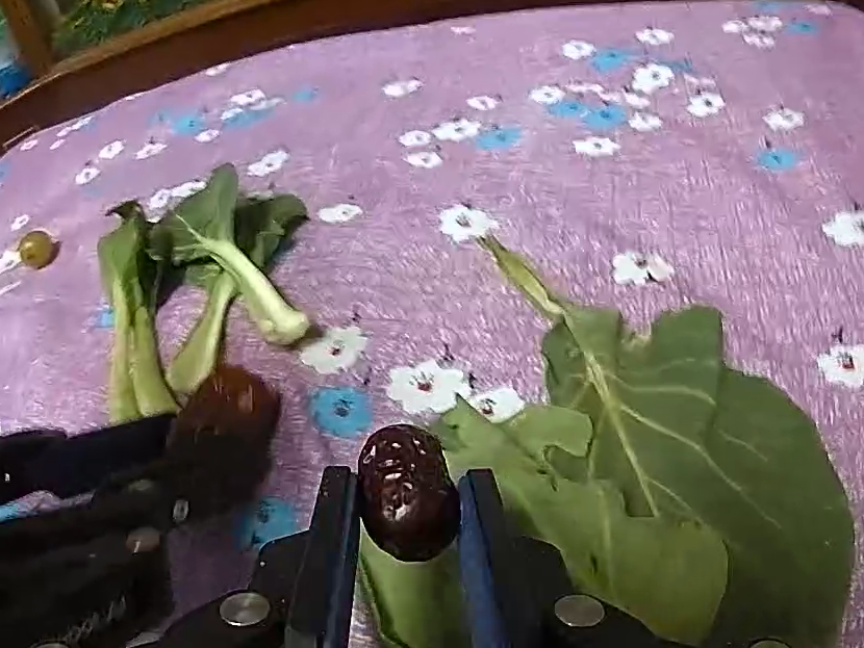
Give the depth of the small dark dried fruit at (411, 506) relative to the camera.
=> 0.113 m.
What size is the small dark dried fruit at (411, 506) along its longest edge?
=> 0.027 m.
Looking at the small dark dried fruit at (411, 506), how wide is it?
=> 0.018 m.
